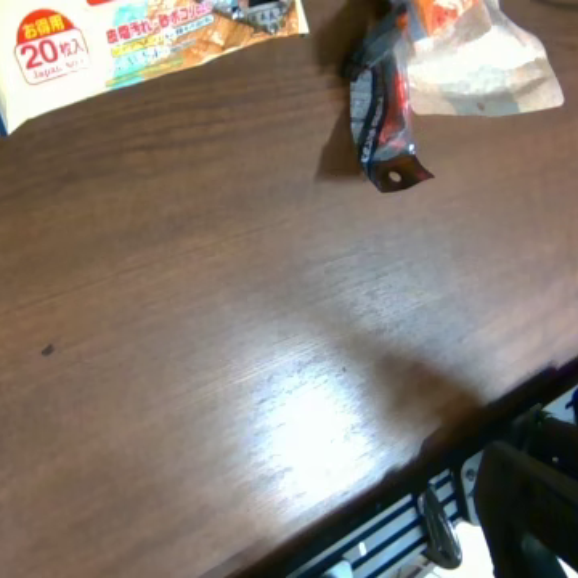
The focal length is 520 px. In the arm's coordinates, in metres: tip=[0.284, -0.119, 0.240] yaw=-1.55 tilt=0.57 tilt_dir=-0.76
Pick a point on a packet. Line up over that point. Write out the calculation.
Packet: at (55, 50)
Spot straight below the gripper: (52, 319)
Offset right in the image ≈ -0.002 m
Offset up in the image ≈ 0.152 m
Image right, in the arm's axes = (cos(yaw), sin(yaw)) = (cos(-1.55), sin(-1.55)) = (0.021, -1.000)
Image up, in the arm's axes = (-sin(yaw), cos(yaw)) = (1.000, 0.021)
Move = offset right * image right + offset up * image up = -0.002 * (0.021, -1.000) + 0.152 * (1.000, 0.021) = (0.152, 0.005) m
Target = tip + move = (0.284, -0.119) + (0.152, 0.005) = (0.436, -0.114) m
Distance to move = sqrt(0.152^2 + 0.005^2) = 0.152 m
Lined up already (within 0.02 m)? 0.152 >= 0.02, so no
